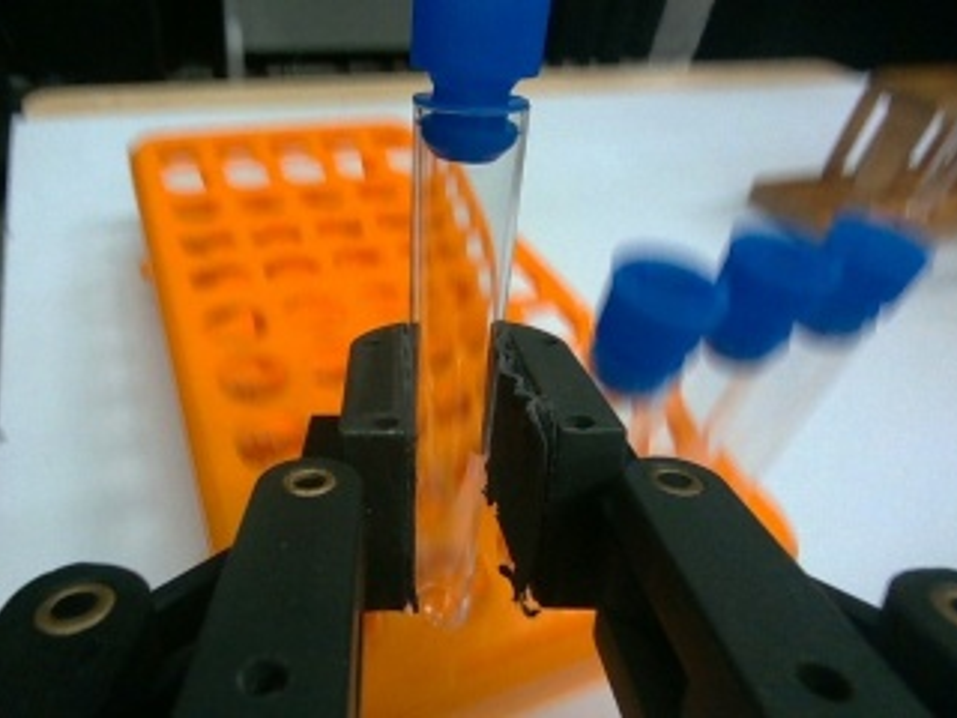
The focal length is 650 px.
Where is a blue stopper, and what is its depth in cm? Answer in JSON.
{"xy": [877, 252], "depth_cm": 10.7}
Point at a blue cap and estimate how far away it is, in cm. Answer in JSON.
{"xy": [668, 306], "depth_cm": 9.1}
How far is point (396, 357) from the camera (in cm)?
9.4
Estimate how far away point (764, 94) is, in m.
0.550
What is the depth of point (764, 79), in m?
0.645
